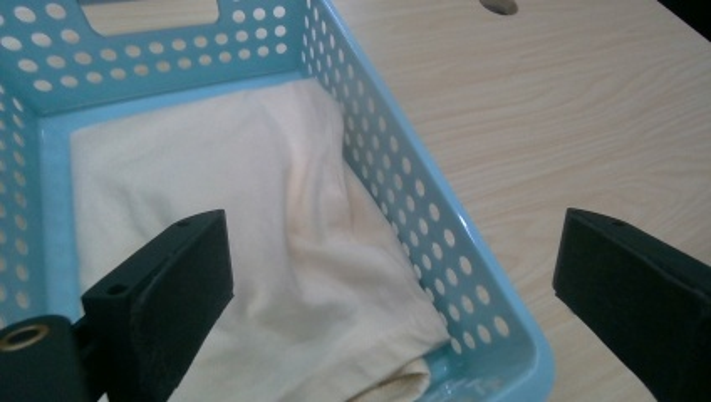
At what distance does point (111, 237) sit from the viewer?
196 mm

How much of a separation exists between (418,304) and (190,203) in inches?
5.28

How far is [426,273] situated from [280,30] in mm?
216

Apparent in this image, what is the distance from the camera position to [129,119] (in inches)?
9.19

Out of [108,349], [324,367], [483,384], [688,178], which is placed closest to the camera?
[108,349]

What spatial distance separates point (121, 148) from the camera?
0.716 ft

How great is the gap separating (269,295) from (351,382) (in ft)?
0.198

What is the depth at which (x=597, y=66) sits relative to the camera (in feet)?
1.290

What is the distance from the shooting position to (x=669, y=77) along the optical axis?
15.83 inches

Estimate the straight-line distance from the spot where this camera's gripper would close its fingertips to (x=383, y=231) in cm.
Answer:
10.7

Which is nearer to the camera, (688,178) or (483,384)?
(483,384)

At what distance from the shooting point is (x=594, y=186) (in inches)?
11.92

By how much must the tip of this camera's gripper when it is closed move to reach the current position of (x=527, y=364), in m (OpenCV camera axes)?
(0.058, 0.057, 0.029)

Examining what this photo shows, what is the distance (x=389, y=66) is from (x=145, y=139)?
21.8cm

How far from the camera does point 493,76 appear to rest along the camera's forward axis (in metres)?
0.356

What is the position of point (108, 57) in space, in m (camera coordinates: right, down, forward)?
(-0.169, -0.098, 0.246)

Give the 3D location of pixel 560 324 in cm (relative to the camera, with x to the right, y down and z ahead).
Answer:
(13.5, 8.1, 23.7)

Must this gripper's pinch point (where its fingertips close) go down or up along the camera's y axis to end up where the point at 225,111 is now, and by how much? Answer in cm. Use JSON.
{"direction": "up", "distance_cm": 6.7}

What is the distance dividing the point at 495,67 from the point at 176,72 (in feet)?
0.958

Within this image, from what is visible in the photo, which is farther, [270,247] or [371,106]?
[371,106]

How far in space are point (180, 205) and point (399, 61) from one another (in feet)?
0.804

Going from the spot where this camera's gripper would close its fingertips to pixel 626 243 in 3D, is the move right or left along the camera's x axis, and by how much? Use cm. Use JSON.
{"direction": "right", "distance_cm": 4.5}

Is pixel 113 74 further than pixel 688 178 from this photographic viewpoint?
No

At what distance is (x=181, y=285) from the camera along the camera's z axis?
0.070 metres

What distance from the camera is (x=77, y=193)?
208mm

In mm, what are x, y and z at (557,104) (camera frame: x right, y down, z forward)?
(195, -94, 349)

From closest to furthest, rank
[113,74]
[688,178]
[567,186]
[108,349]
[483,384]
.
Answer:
1. [108,349]
2. [483,384]
3. [113,74]
4. [567,186]
5. [688,178]
